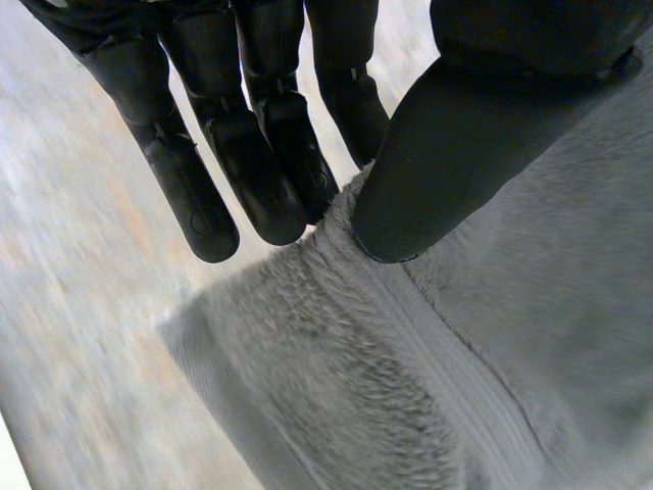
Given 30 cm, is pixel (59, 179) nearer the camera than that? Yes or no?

No.

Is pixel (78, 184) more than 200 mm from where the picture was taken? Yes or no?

Yes.

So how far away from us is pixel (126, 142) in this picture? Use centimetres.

Pixel (126, 142) sits about 51.9 cm away.

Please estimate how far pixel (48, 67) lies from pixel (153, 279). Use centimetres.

They're about 32.1 cm apart.

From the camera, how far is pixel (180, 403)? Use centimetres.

Approximately 46.4 cm.

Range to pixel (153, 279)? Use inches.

Approximately 19.3 in.

